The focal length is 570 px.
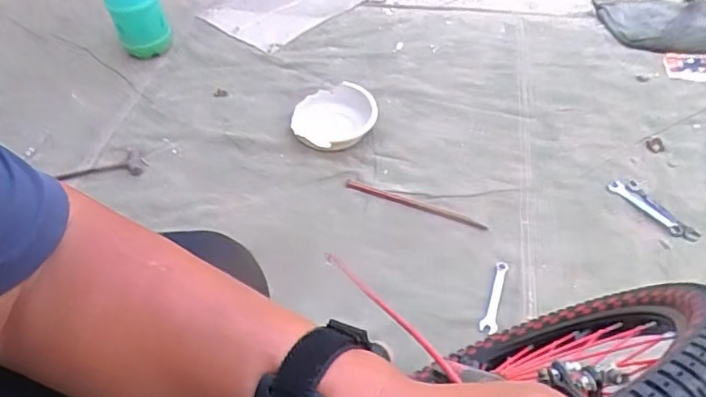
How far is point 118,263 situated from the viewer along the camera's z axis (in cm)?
29.3

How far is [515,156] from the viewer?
3.664ft

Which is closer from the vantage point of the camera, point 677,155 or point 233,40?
point 677,155

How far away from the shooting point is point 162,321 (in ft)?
0.907

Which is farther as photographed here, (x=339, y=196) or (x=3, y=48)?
(x=3, y=48)

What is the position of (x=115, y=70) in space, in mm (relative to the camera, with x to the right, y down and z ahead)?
(-572, -308, 1374)

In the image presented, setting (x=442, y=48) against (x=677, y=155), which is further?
(x=442, y=48)

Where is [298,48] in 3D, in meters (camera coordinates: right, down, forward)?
(-0.135, -0.374, 1.419)

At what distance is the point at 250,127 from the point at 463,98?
462mm

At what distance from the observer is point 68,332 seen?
0.282m

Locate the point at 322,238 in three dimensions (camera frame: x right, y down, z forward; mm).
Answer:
(-55, 72, 1029)

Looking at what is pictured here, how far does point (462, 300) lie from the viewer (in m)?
0.919

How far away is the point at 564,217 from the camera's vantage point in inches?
39.95

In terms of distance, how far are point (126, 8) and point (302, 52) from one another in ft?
1.358

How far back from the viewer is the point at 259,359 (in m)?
0.267

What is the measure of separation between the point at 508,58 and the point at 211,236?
105.8 cm

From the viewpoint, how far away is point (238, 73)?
1364 millimetres

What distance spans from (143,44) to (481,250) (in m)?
0.929

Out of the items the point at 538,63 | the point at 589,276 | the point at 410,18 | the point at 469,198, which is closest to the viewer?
the point at 589,276

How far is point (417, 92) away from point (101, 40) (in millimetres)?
811

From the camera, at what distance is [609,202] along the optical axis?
1.010m

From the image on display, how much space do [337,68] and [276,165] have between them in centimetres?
36.0

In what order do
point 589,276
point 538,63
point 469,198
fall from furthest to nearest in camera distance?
point 538,63
point 469,198
point 589,276
